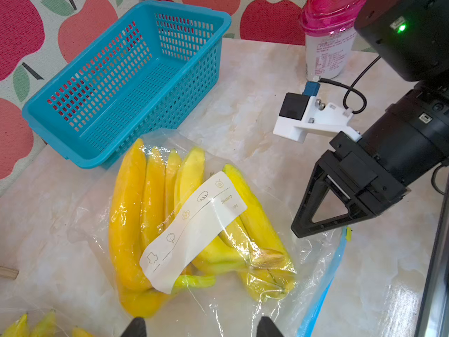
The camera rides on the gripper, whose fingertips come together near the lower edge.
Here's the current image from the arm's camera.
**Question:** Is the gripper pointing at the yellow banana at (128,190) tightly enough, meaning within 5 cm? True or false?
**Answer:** false

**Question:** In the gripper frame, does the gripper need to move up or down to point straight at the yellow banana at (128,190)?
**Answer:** down

